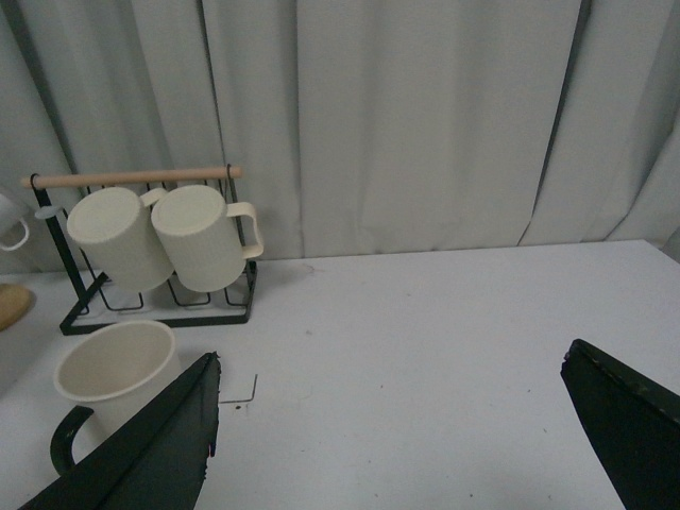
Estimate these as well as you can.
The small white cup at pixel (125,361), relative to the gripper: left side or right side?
It's left for the small white cup at pixel (125,361).

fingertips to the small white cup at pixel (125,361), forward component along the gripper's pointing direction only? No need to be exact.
Something like 0.22 meters.

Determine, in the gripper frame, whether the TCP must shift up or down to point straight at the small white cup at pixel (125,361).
To aim directly at the small white cup at pixel (125,361), the end effector must shift, in its own frame, down.

